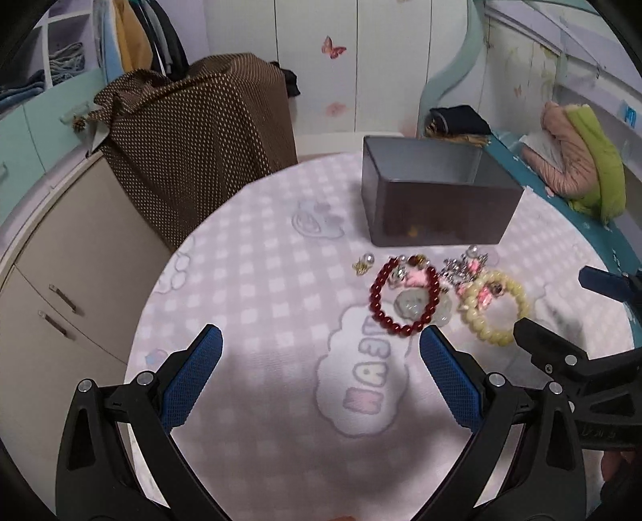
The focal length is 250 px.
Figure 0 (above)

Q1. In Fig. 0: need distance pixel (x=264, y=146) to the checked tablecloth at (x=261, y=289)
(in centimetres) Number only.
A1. 50.6

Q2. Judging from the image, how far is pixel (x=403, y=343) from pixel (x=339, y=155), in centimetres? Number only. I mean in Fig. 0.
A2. 27.9

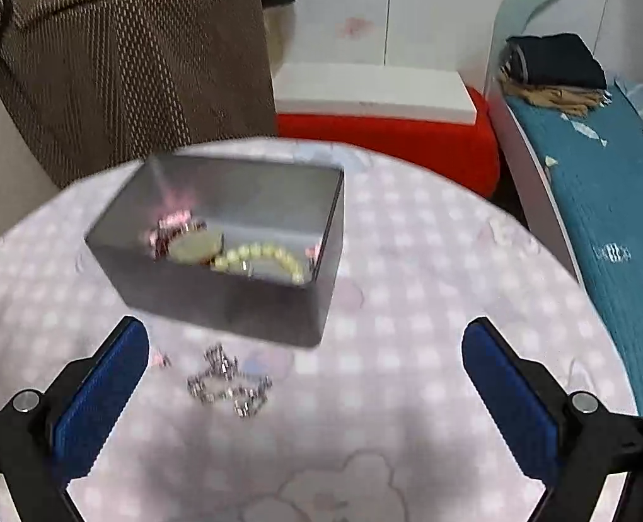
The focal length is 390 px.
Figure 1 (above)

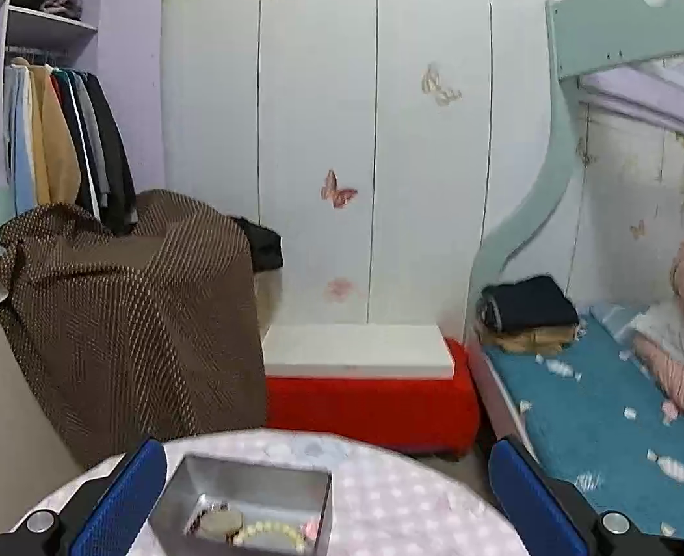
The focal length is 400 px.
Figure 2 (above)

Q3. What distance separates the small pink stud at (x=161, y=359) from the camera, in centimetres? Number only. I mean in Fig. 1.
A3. 22.7

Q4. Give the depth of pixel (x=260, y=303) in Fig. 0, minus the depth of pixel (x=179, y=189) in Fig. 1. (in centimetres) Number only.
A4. -10.0

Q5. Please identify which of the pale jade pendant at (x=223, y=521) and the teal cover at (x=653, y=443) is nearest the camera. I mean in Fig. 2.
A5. pale jade pendant

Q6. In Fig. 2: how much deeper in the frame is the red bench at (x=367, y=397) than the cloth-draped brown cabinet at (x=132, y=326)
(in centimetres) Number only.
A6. 51.6

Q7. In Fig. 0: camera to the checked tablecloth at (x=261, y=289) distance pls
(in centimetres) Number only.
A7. 18.9

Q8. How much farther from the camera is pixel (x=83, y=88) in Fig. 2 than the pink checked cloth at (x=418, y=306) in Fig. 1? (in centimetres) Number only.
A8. 75.0

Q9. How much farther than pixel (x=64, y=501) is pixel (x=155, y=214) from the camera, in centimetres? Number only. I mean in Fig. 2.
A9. 82.9

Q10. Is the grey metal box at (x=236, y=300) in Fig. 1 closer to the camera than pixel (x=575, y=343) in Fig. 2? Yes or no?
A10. Yes.

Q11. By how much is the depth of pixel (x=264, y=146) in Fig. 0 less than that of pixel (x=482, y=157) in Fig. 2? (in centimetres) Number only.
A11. 71.8

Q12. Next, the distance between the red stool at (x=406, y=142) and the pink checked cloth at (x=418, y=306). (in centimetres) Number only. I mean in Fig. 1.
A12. 91.4

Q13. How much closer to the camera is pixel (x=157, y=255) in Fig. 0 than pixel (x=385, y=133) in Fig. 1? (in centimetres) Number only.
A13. 28.4

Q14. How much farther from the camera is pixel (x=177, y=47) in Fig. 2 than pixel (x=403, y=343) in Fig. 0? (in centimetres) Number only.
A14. 103.6

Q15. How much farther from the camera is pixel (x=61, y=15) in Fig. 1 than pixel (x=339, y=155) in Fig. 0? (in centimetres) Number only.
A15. 14.6

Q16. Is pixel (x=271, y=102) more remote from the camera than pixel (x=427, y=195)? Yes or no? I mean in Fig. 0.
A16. Yes.

